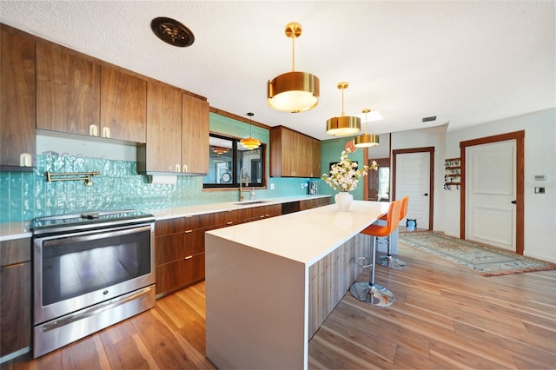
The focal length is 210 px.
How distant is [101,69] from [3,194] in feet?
4.43

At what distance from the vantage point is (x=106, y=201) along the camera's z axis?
89.0 inches

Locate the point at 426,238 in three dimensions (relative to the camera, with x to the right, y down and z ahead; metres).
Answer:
(3.27, 1.17, 4.53)

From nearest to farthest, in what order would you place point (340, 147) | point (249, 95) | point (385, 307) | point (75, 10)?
point (75, 10) < point (385, 307) < point (249, 95) < point (340, 147)

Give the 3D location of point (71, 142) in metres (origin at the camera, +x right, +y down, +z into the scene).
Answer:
(-2.07, -0.42, 2.07)

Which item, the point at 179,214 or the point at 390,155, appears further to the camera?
the point at 390,155

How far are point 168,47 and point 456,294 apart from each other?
385 centimetres

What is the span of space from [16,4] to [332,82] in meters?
2.57

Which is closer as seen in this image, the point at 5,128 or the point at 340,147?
the point at 5,128

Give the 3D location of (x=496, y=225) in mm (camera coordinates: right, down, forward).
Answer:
(4236, 783, 3996)

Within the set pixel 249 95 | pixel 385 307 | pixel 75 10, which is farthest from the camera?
pixel 249 95

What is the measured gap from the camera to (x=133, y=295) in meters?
1.92

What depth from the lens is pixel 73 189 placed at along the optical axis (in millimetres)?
2057

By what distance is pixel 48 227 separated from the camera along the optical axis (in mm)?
1499

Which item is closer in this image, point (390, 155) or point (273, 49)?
point (273, 49)

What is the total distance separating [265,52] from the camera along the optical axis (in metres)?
1.84

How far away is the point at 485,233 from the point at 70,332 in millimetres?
6337

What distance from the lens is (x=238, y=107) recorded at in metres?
3.27

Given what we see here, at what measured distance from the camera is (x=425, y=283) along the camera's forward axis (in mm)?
2553

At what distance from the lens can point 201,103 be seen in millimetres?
2836

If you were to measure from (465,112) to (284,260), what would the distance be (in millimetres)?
4220

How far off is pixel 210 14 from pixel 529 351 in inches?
133

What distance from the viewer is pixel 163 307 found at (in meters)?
2.07
